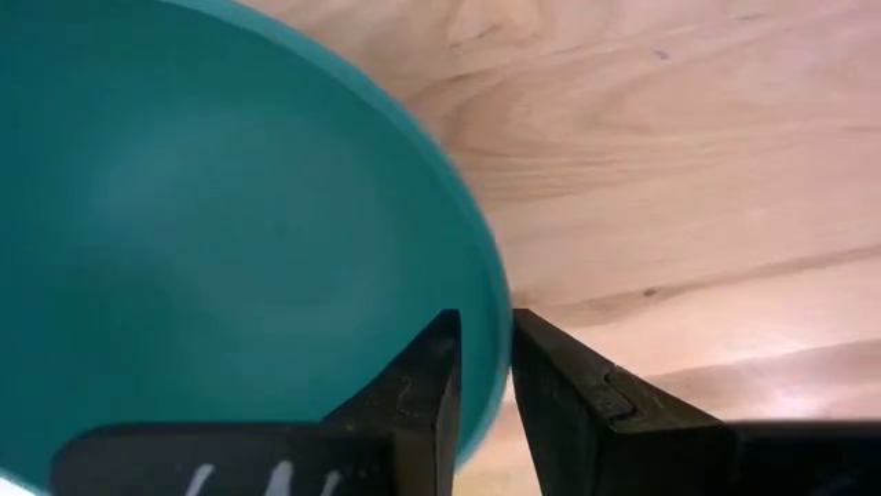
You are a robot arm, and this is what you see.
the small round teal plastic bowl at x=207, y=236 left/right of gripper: left
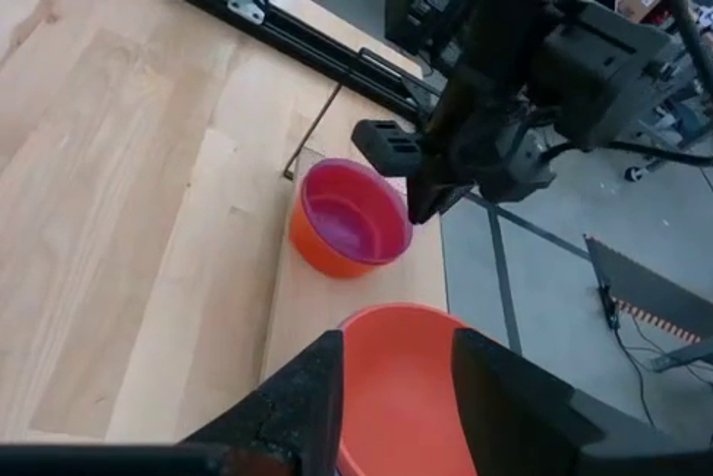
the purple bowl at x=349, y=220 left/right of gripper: left
